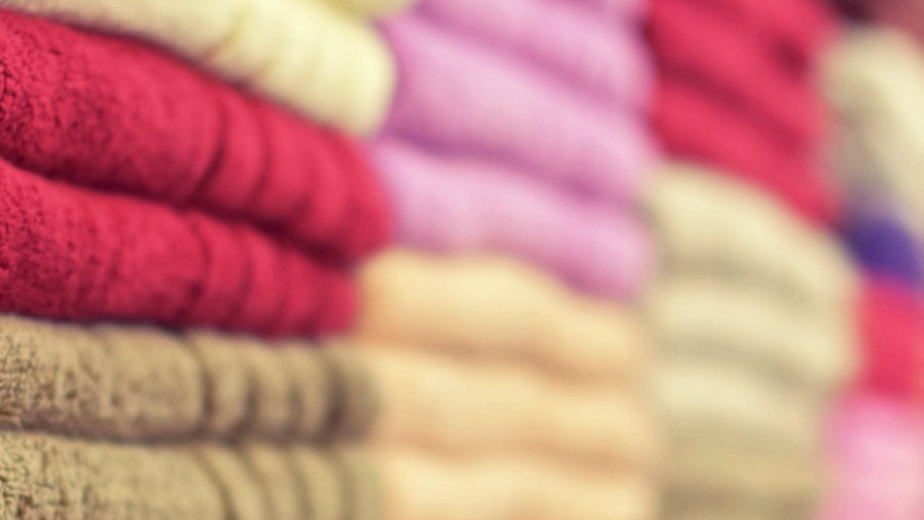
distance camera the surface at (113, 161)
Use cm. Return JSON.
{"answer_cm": 103.9}

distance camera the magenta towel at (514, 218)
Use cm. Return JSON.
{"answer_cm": 135.7}

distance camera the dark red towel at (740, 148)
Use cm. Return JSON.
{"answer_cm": 165.2}

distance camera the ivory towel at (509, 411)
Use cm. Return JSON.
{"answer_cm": 134.5}

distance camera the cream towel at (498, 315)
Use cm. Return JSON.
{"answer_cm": 132.5}

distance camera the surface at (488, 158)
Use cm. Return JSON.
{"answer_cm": 133.9}

